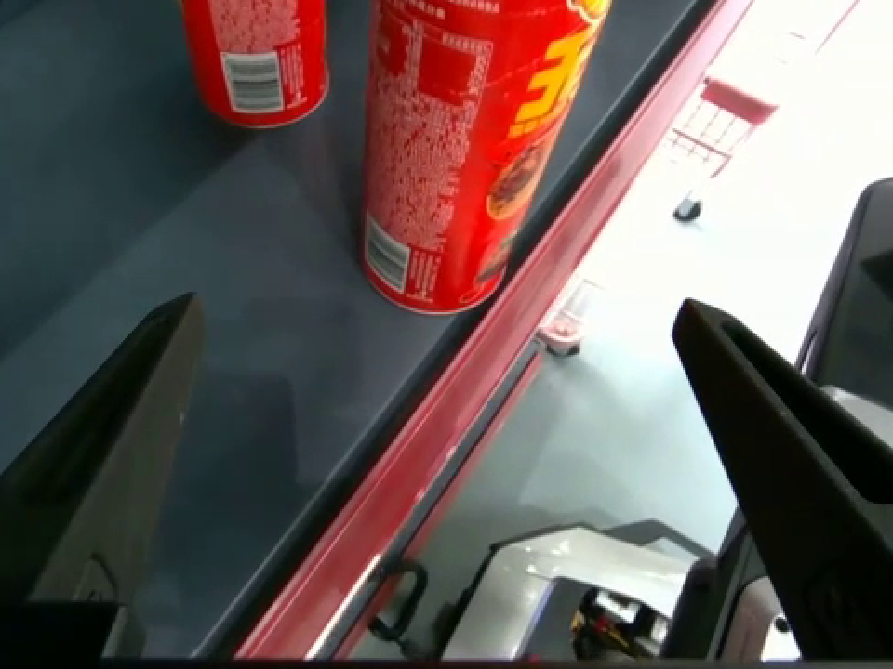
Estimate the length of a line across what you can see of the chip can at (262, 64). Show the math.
True size ≈ 6.1 cm
Edge pixels: (192, 64), (326, 64)
Apparent size = 326 - 192 = 134 px
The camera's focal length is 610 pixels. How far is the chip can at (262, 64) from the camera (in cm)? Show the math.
Depth = focal length * true size / apparent size = 610 * 6.1 / 134 = 27.8 cm
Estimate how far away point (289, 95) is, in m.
0.288
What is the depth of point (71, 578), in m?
0.072
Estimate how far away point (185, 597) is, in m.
0.212
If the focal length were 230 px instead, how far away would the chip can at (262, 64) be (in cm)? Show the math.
Depth = focal length * true size / apparent size = 230 * 6.1 / 134 = 10.5 cm
